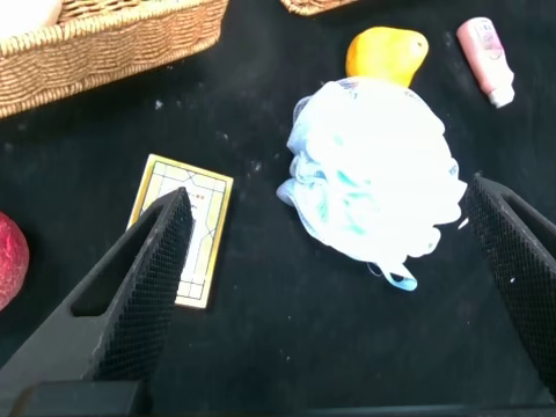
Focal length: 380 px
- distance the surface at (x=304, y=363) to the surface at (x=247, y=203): 5.2 in
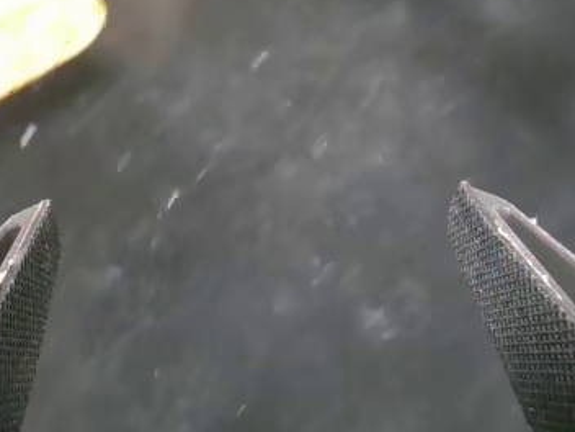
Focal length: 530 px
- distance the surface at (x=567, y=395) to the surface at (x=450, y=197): 11.4 in
